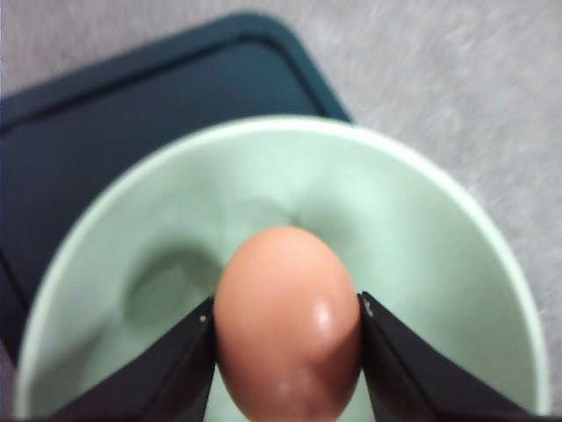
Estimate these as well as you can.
1. Point 400,114 and point 313,122: which is further from the camera?
point 400,114
2. Based on this photo, what's the distance between point 90,65 and point 25,198? In cm, please. Digits only.
6.3
3. which one closer to camera, point 25,198 or point 351,376?
point 351,376
4. Is distance camera to point 80,337 smaller than 27 centimetres? Yes or no?
yes
5. Could you check if point 90,65 is closer to the camera than 40 centimetres? Yes or no?
yes
6. How far back from the lens is point 61,238? In cm, please. Digits only.
15.7
7. Let me check the distance from point 313,122 to point 80,337. In cm, please. Digits only.
9.1
8. Calculate the distance from point 61,238 to point 351,376. In cm, please. Digits only.
12.3
